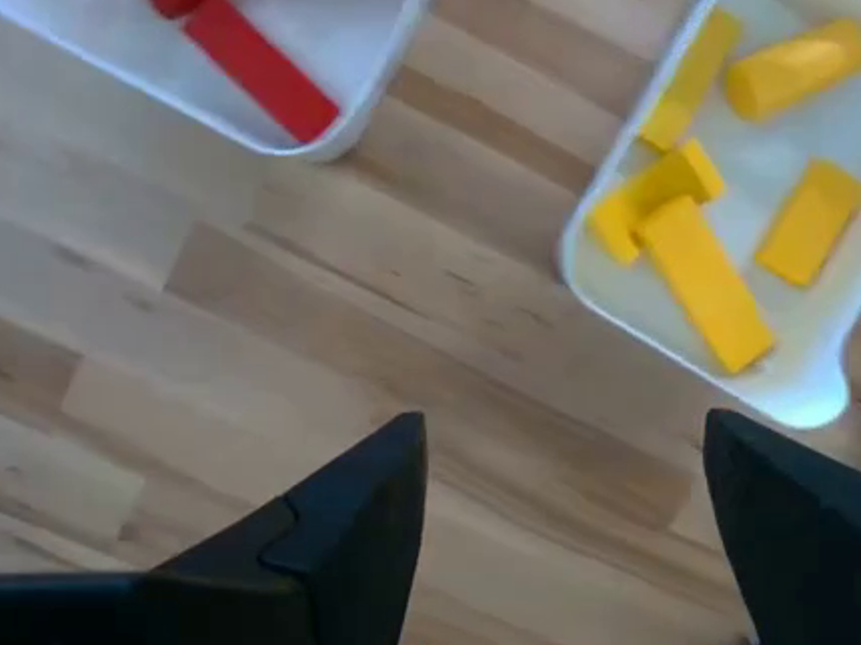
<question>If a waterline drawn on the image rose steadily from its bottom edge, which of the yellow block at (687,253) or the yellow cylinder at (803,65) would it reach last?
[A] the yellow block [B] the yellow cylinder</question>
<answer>[B] the yellow cylinder</answer>
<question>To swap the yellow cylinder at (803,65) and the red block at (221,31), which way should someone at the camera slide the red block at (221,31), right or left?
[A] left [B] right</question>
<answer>[B] right</answer>
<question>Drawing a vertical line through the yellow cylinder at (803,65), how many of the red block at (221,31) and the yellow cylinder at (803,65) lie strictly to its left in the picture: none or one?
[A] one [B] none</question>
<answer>[A] one</answer>
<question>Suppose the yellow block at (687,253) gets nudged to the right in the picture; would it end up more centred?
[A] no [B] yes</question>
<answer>[A] no</answer>
